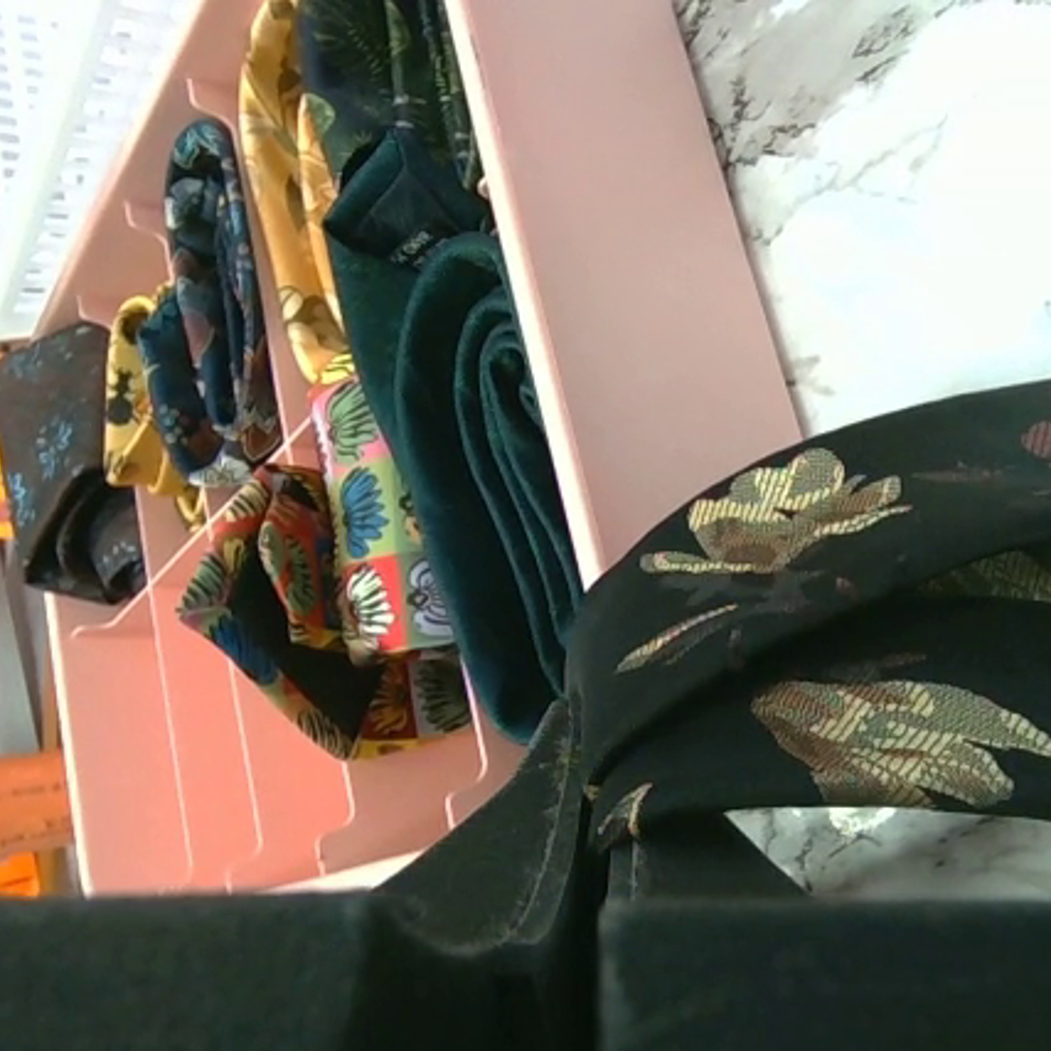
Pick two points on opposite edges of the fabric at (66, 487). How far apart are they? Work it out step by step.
True span ≈ 9.7 cm
Edge pixels: (43, 339), (84, 597)
Span in pixels = √((84 - 43)² + (597 - 339)²) = 261 px
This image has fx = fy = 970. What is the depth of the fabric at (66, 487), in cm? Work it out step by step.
Depth = focal length · true span / span in pixels = 970 · 9.7 / 261 = 36.0 cm
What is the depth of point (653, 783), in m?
0.104
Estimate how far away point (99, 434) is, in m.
0.331
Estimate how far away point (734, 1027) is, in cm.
3.1
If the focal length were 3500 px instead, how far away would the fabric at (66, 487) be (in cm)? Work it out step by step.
Depth = focal length · true span / span in pixels = 3500 · 9.7 / 261 = 130.1 cm
